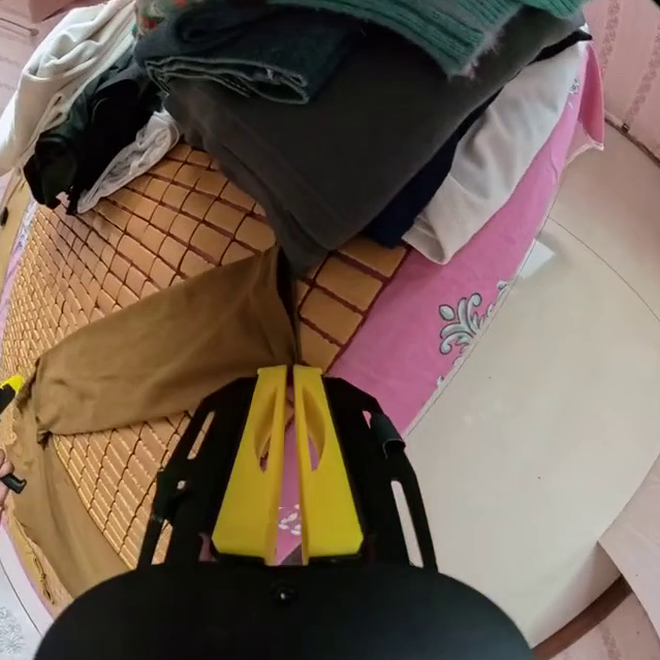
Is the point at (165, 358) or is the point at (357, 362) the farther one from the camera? the point at (165, 358)
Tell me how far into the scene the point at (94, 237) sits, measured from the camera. around 30 centimeters
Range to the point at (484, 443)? around 62 centimeters
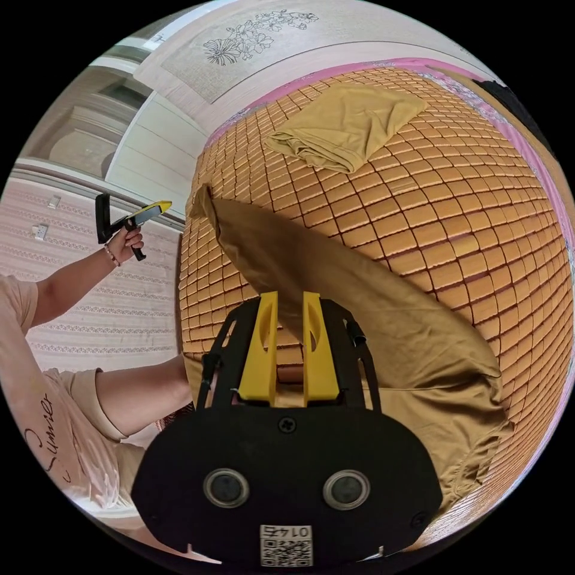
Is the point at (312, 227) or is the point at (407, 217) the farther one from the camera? the point at (312, 227)
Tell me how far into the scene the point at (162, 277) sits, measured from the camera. around 119 centimeters
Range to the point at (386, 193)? around 17 centimeters
